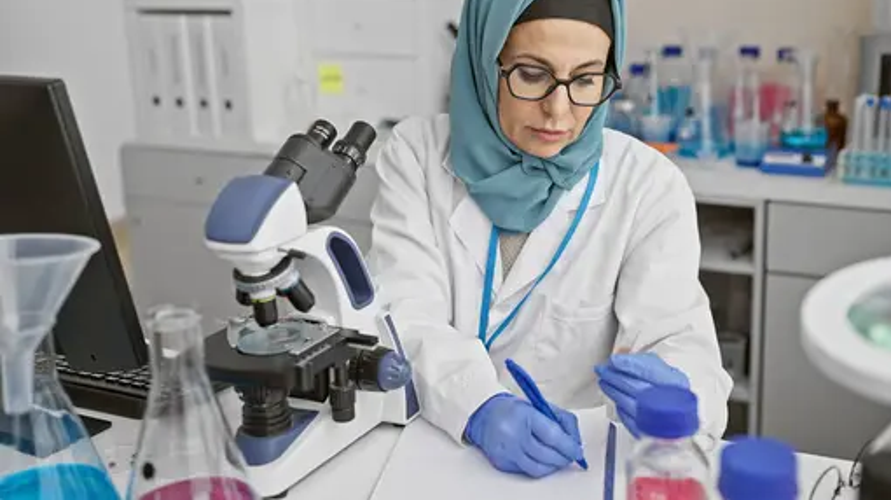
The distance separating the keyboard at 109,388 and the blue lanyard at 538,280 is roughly 0.57 m.
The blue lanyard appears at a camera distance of 1.98 m.
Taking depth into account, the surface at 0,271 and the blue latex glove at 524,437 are 0.57 m apart.
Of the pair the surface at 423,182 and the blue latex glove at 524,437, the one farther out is the surface at 423,182.
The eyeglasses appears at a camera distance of 1.91 m.
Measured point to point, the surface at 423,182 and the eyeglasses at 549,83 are 0.24 m apart.
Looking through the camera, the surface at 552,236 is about 1.99 m away.
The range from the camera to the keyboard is 1.75 m.
